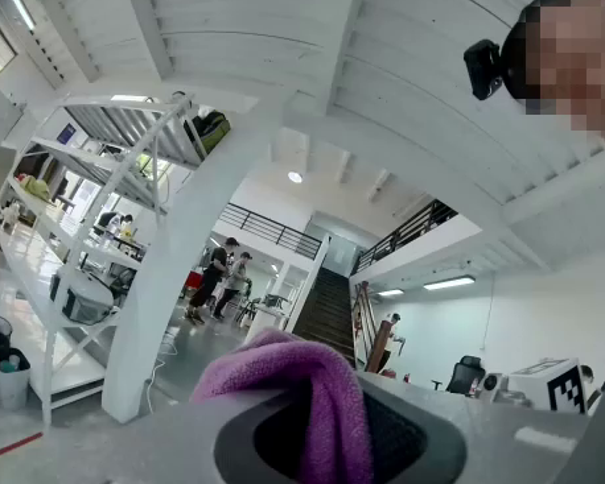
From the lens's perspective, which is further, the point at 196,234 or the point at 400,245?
the point at 400,245

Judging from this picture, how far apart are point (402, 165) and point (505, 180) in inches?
38.91

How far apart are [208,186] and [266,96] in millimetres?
983

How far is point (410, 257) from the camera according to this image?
310.6 cm

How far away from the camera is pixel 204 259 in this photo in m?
3.37

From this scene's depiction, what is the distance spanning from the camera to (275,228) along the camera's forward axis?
720.1 cm

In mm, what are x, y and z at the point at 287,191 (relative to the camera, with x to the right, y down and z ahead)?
(-580, -1866, 7526)

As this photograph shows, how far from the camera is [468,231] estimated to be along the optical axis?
5.907ft

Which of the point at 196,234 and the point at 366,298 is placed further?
the point at 366,298

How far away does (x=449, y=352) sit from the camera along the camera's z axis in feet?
8.11

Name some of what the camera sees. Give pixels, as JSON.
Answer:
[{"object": "purple cloth", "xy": [317, 383]}]

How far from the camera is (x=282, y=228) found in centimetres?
731.4

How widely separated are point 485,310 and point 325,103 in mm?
3486

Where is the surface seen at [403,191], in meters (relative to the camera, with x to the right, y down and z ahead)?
(3.294, -1.781, 6.134)

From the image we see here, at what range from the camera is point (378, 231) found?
280.17 inches

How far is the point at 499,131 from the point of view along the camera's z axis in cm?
99.1

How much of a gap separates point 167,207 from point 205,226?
30.1 cm

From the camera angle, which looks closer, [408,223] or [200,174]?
[200,174]
